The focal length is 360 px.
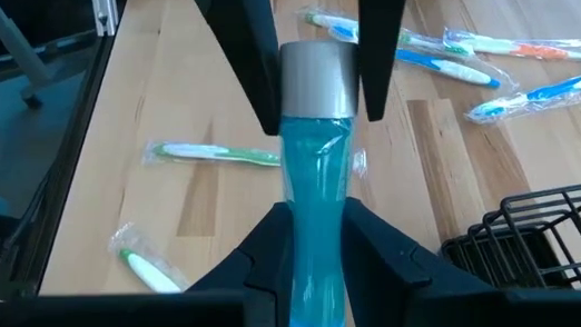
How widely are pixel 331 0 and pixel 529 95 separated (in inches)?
9.42

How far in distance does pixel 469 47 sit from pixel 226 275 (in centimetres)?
39.8

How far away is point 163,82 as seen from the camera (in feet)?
1.228

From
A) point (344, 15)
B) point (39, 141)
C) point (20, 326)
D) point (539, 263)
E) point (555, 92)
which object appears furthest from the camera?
point (39, 141)

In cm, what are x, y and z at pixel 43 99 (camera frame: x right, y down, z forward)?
(-98.9, -25.7, 141.2)

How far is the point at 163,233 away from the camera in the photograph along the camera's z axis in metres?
0.298

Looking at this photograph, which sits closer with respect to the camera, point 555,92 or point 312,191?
point 312,191

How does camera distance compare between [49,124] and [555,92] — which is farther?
[49,124]

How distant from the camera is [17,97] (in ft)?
4.651

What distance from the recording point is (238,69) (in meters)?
0.094

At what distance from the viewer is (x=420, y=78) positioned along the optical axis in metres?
0.369

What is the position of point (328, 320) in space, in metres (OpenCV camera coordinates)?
(0.011, 0.045, 0.105)

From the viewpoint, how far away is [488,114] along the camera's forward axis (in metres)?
0.332

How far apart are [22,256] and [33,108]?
1.399 m

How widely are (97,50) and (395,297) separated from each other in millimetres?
440

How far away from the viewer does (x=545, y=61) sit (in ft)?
1.232

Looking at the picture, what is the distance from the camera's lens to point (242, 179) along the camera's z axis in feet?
1.049

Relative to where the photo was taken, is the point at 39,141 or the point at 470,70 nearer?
the point at 470,70

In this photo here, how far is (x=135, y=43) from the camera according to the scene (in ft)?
1.322

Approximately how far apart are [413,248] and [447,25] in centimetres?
40.5

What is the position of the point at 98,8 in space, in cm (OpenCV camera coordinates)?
(-22.2, -18.0, 40.5)

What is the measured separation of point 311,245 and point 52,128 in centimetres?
155.5

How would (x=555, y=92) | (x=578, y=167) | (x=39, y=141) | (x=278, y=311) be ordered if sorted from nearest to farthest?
(x=278, y=311)
(x=578, y=167)
(x=555, y=92)
(x=39, y=141)
